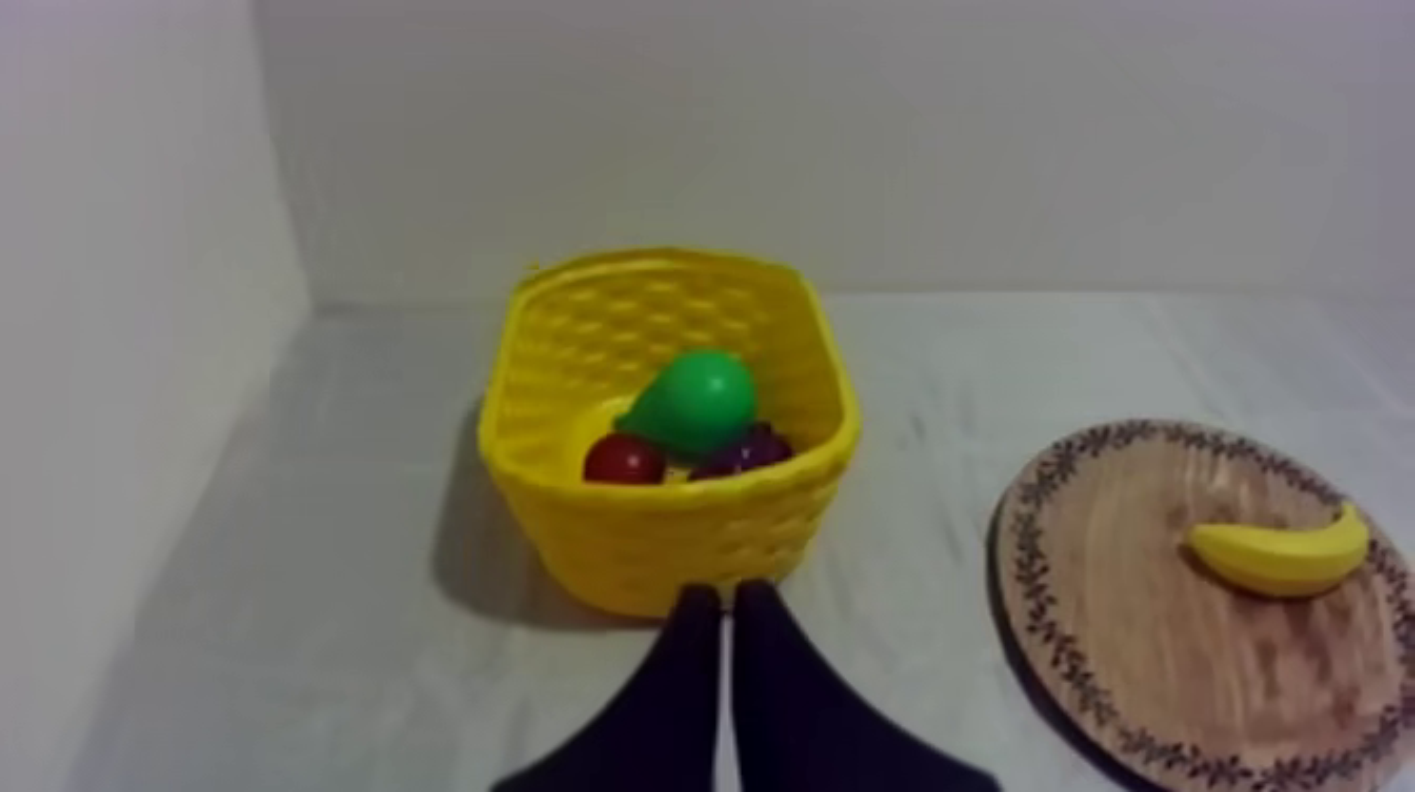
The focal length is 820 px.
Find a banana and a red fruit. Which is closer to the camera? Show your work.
Banana: at (1277, 555), depth ≈ 38.5 cm
Red fruit: at (624, 458), depth ≈ 46.7 cm
Comparison: 38.5 < 46.7
Closer: banana
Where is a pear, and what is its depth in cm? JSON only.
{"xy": [691, 399], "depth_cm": 48.5}
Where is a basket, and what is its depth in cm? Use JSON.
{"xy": [670, 536], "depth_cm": 35.7}
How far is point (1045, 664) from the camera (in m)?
0.373
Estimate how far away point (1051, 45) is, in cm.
58.3
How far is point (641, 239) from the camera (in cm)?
66.8
